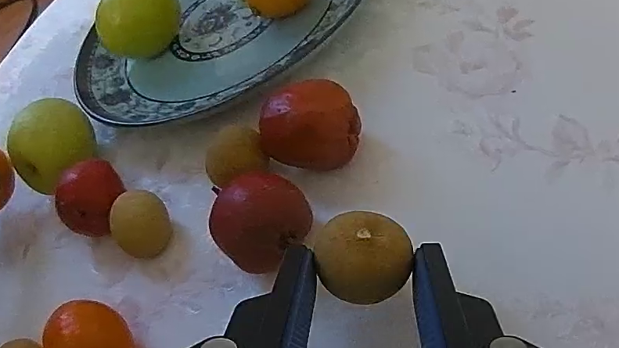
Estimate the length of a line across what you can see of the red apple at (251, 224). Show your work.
Real size ≈ 3.0 cm
Edges: (225, 255), (290, 181)
Size in pixels = √((290 − 225)² + (255 − 181)²) = 98 px
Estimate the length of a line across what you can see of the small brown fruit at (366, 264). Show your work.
Real size ≈ 2.4 cm
Edges: (345, 212), (381, 301)
Size in pixels = √((381 − 345)² + (301 − 212)²) = 96 px
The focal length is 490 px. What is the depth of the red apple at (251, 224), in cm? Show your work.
Distance = focal length × real size ÷ size in pixels = 490 × 3.0 ÷ 98 = 15.0 cm
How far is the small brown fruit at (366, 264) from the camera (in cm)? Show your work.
Distance = focal length × real size ÷ size in pixels = 490 × 2.4 ÷ 96 = 12.2 cm
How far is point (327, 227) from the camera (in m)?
0.121
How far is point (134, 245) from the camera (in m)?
0.155
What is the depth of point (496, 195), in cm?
15.0
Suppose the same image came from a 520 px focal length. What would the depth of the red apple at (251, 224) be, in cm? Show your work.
Distance = focal length × real size ÷ size in pixels = 520 × 3.0 ÷ 98 = 15.9 cm
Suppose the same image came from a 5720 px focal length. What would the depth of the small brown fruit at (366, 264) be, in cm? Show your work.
Distance = focal length × real size ÷ size in pixels = 5720 × 2.4 ÷ 96 = 143.0 cm
